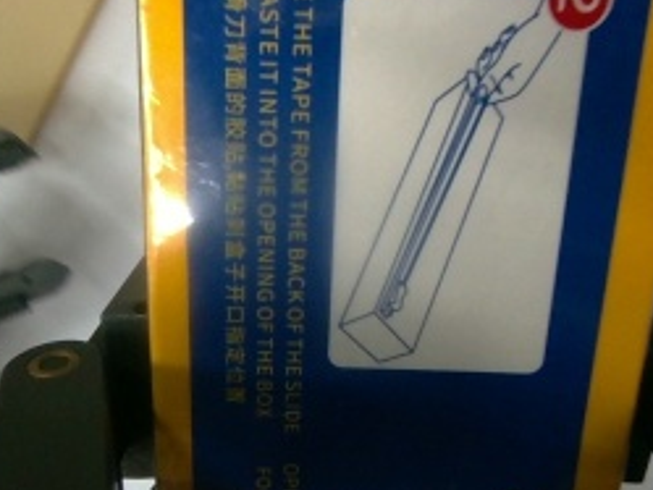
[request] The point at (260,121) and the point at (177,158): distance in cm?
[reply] 1.1 centimeters
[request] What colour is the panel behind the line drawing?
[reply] The drawing sits on a white or light grey panel.
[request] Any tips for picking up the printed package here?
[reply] Grip it gently by its sides so the packaging doesn't get crushed.
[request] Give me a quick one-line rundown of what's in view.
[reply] A close-up of glossy packaging with English and Chinese instructions and a line drawing, with dark gripper-like parts at the left edge.
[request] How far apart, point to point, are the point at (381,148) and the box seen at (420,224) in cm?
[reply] 1.0 centimeters
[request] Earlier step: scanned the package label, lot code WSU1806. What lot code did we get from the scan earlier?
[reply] The scanned lot code was WSU1806.
